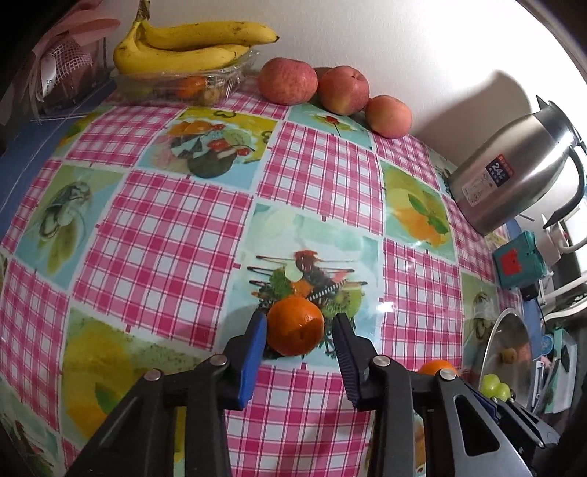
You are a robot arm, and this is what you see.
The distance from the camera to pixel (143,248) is 13.6 centimeters.
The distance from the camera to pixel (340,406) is 13.5 centimeters.
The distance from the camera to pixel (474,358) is 18.5 centimeters.
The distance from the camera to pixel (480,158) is 23.1 centimeters.
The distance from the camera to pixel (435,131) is 30.4 centimeters.
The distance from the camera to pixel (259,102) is 23.7 centimeters.
